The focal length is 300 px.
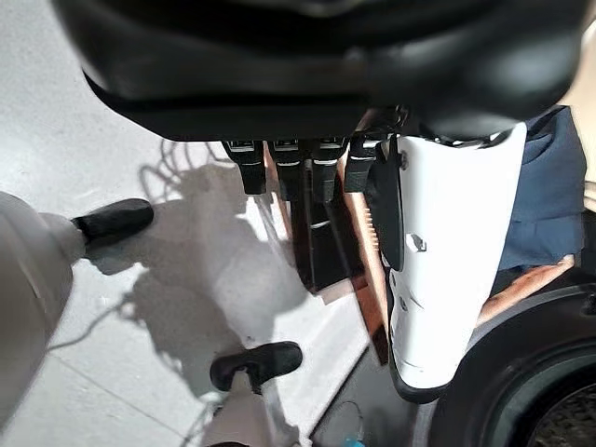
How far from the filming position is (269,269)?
0.61m

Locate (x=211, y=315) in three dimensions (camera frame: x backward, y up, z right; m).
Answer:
(-0.581, -0.187, -0.188)

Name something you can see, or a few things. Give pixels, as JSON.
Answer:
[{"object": "blue cloth", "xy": [552, 186]}]

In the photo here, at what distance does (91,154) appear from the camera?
520mm

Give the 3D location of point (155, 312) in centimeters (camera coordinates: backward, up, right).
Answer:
(-55.2, -17.3, -28.2)

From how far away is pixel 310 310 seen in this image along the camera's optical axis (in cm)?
64.5

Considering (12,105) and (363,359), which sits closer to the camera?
(12,105)

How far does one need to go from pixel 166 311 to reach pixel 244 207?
242 mm

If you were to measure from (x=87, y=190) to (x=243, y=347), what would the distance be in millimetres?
408

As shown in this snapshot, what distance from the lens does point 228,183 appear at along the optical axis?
0.59 metres

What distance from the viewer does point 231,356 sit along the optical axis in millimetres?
589

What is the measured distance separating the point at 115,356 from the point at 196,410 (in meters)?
0.18

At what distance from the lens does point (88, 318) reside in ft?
1.72

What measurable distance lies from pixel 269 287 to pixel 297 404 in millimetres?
266

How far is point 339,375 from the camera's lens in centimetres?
67.3

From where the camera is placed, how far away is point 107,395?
53.5 cm
